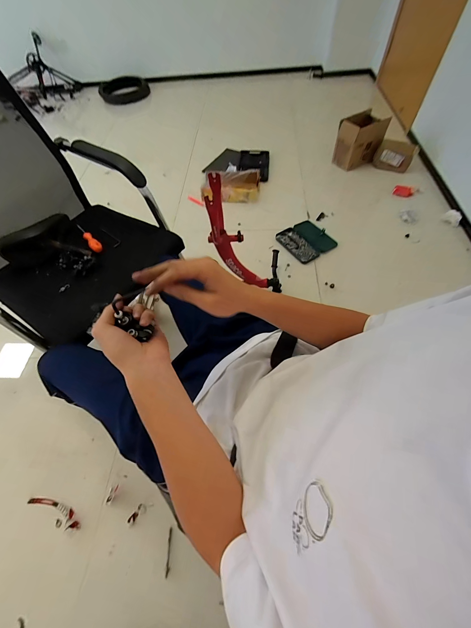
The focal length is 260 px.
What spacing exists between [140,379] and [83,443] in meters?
0.888

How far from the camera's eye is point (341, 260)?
1.298m

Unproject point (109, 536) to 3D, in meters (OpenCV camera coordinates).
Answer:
(-0.389, 0.685, 0.804)

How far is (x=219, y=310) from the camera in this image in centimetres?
34.9

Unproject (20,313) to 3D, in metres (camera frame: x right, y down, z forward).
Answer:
(-0.611, -0.001, 0.741)

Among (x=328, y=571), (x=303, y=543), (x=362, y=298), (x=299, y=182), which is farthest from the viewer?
(x=299, y=182)

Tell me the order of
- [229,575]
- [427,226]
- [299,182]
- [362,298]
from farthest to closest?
[299,182], [427,226], [362,298], [229,575]

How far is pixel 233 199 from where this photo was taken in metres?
1.644

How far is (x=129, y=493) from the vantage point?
33.87 inches

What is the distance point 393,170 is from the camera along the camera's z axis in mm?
1629

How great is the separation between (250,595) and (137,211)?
6.560ft

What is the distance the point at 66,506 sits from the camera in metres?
0.857

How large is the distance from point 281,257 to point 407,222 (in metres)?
0.713

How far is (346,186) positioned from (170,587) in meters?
2.113

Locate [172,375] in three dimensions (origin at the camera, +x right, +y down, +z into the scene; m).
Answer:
(-0.080, 0.078, 0.331)

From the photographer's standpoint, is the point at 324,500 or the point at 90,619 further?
the point at 90,619

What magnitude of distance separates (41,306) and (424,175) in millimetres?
2036

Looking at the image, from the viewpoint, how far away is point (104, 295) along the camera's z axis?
29.63 inches

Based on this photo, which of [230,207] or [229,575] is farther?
[230,207]

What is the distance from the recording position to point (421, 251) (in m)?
1.279

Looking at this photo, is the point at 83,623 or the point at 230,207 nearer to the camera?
the point at 83,623

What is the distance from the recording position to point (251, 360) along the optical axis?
440 millimetres

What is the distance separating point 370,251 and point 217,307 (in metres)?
1.228
